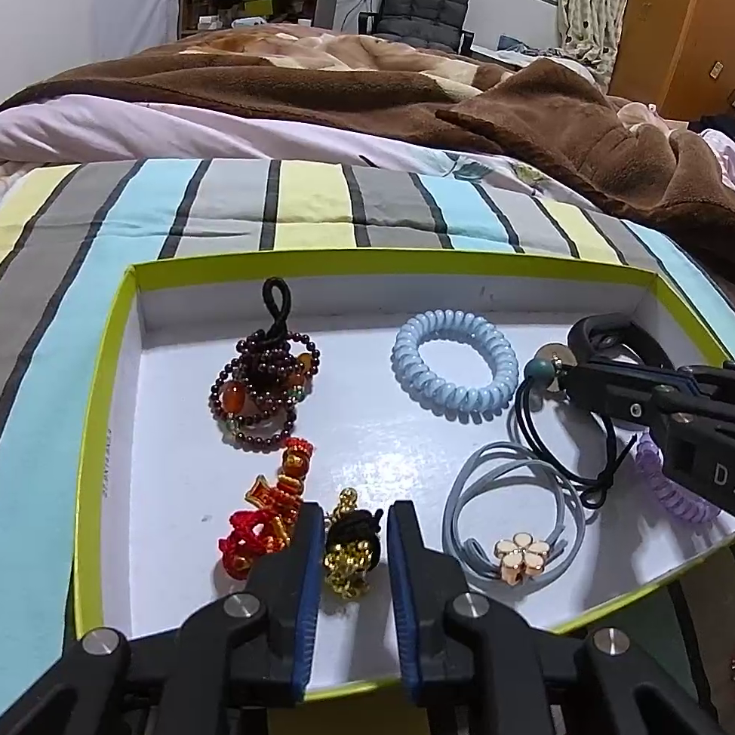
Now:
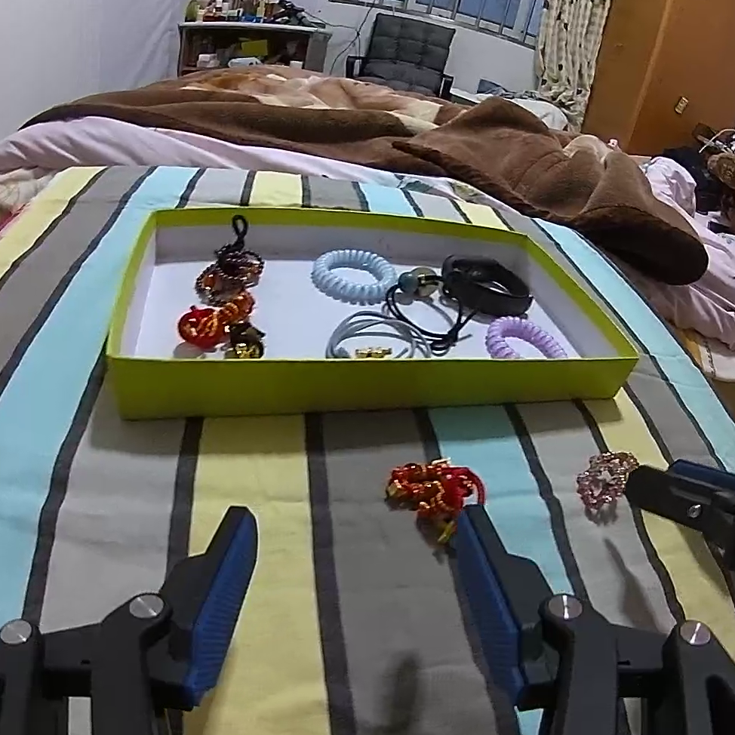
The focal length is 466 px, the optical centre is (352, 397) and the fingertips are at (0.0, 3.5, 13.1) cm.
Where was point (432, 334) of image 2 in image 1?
[583, 480]
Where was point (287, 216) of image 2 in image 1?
[346, 259]
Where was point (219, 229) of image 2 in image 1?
[238, 287]
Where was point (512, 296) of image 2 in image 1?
[652, 373]
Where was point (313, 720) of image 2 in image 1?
out of view
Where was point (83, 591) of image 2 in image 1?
out of view
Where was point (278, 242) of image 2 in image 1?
[335, 299]
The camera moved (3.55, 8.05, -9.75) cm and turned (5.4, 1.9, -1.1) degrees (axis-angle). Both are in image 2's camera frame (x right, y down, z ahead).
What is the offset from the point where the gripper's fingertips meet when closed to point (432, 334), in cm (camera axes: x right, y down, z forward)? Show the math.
Same point in image 1: (583, 480)
Lens distortion: large, but it has little effect on this depth
Without the rotation = (583, 480) rotated by (-5.4, -1.9, 1.1) degrees = (567, 529)
Parallax in y = 529 - 334 = 195 px
Pixels from centre = 529 - 397 = 132 px
Depth = (focal length · move down - pixels from centre · move ahead) / parallax = (466 · 8.05 - 132 · (-9.75)) / 195 = (3751.3 - (-1287)) / 195 = 5038.3 / 195 = 25.8 cm
Right of the camera = (x - centre x) · depth / focal length = (432 - 352) · 25.8 / 466 = 4.4 cm
Down from the camera = (y - centre y) · depth / focal length = (334 - 397) · 25.8 / 466 = -3.5 cm
From the fingertips = (right, down, depth) - fingertips = (4.4, -3.5, 25.8) - (0.0, 3.5, 13.1) = (4.4, -7.0, 12.7) cm
Would closing now pinch that exact spot? no
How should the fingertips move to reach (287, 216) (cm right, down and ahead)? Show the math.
Same point in image 1: (346, 259)
Lens distortion: too large to triangulate
Depth by eye ≈ 28.6 cm
Right of the camera ≈ -4.3 cm
Down from the camera ≈ -11.8 cm
From the fingertips = (right, down, depth) - fingertips = (-4.3, -11.8, 28.6) - (0.0, 3.5, 13.1) = (-4.3, -15.3, 15.5) cm
Would closing now pinch that exact spot? no
